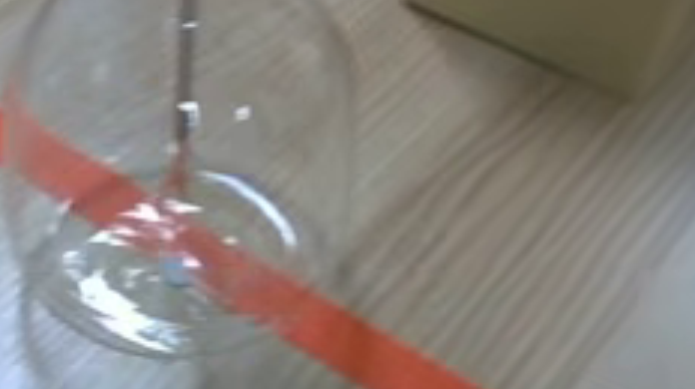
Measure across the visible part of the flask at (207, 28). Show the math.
Actual size ≈ 7.6 cm
Opposite edges: (28, 28), (337, 28)
Size in pixels = 337 − 28 = 309 px
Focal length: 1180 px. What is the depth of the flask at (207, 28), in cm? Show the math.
Distance from the camera = focal length × actual size / size in pixels = 1180 × 7.6 / 309 = 29.0 cm
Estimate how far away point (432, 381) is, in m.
0.323
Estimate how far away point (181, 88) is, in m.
0.275
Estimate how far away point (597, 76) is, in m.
0.413
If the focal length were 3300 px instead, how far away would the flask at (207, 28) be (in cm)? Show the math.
Distance from the camera = focal length × actual size / size in pixels = 3300 × 7.6 / 309 = 81.2 cm
